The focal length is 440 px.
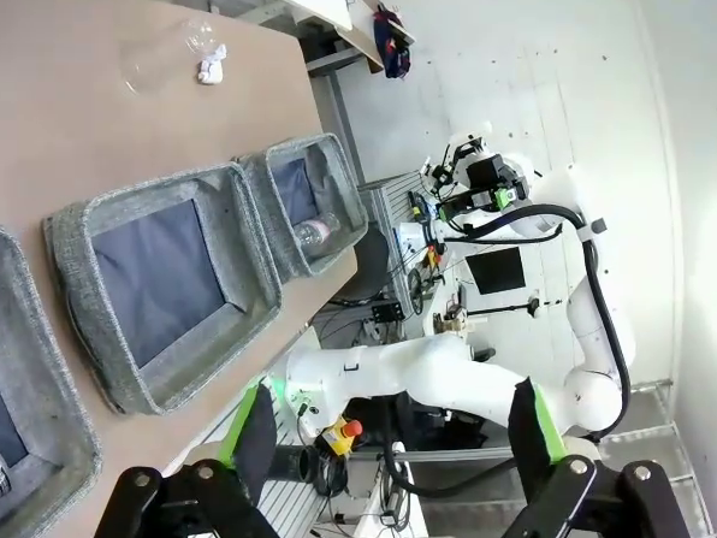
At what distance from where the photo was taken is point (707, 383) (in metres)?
2.428

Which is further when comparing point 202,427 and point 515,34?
point 515,34

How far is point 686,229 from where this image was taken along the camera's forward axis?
2678 mm

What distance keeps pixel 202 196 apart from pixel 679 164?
11.218 ft

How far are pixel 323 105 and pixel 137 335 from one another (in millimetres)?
3278

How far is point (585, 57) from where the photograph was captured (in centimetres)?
275.3

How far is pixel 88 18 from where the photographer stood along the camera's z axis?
40.4 centimetres

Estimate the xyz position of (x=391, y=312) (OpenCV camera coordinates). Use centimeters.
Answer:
(15.8, 20.6, 207.0)

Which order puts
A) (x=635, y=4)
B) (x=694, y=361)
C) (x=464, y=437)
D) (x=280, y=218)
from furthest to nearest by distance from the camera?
(x=464, y=437), (x=694, y=361), (x=635, y=4), (x=280, y=218)

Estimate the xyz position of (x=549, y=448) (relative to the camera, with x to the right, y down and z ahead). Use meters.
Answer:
(0.050, 0.047, 0.101)

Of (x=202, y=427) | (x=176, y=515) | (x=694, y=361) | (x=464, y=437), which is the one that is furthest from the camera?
(x=464, y=437)

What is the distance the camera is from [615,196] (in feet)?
9.812

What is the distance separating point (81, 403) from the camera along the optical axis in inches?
11.35

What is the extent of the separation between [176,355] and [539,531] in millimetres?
504

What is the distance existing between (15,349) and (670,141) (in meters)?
3.769

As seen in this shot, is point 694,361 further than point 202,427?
Yes

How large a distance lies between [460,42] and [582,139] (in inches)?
47.87

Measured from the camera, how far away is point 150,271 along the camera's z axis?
0.484 meters

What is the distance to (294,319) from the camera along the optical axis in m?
0.782

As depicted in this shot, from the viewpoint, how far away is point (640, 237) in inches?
118.12

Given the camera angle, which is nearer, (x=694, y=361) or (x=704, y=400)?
(x=704, y=400)

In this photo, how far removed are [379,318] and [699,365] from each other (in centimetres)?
262.1

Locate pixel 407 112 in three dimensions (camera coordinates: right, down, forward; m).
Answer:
(0.393, -1.278, 3.400)
